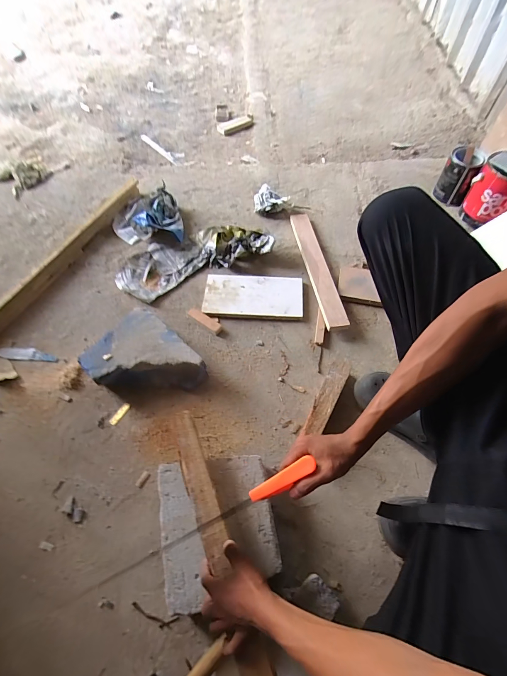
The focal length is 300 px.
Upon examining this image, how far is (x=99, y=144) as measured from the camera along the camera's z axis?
4.511 feet

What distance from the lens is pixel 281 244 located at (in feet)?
3.27

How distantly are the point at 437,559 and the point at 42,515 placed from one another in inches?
27.90

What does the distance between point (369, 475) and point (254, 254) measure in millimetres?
689

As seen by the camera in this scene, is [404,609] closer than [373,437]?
Yes

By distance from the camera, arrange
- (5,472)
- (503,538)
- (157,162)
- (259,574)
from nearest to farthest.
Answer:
(503,538) < (259,574) < (5,472) < (157,162)

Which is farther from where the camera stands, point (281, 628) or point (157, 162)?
point (157, 162)

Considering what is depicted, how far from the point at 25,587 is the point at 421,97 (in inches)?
94.95

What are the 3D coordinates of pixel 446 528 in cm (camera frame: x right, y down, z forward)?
(23.1, 22.9, 30.5)

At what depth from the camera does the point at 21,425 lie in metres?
0.69

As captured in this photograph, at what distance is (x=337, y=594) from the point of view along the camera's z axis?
46.5cm

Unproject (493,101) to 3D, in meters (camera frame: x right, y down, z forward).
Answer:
(1.092, -1.027, 1.471)

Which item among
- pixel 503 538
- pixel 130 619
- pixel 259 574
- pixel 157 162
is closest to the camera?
pixel 503 538

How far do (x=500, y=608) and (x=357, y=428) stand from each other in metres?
0.23

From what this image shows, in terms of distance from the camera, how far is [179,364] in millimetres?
689

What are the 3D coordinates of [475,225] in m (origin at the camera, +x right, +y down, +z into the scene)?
(0.726, -0.345, 0.993)

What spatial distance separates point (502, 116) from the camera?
1.15 m

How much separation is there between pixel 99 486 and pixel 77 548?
11.6cm

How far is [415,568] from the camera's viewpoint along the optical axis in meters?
0.30

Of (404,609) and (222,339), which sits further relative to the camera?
(222,339)

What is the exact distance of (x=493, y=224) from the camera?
875 mm

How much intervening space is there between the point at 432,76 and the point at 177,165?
159.6cm

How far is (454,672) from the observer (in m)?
0.18
